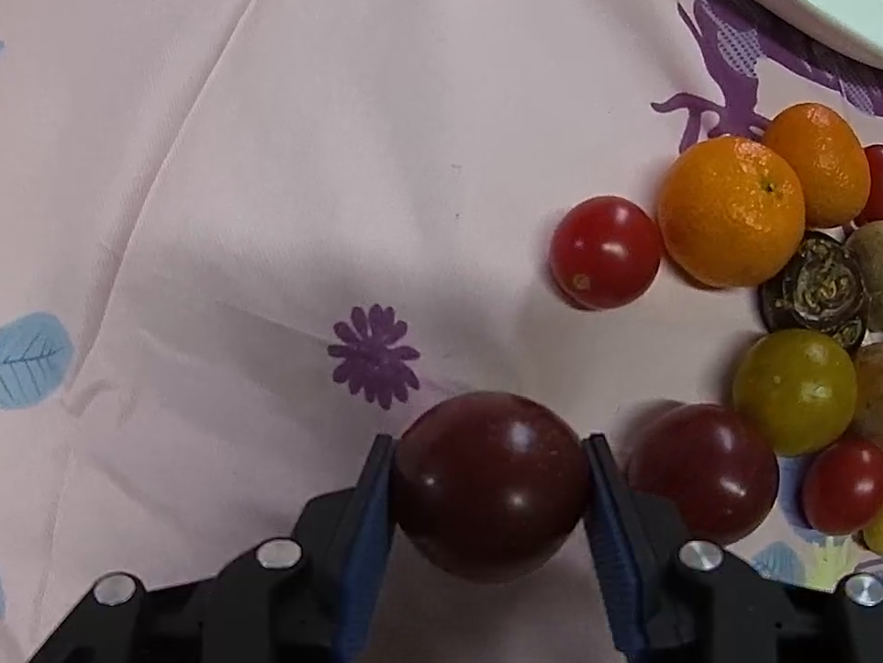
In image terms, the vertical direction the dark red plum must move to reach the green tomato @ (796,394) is up.
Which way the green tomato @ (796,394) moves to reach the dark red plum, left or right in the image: left.
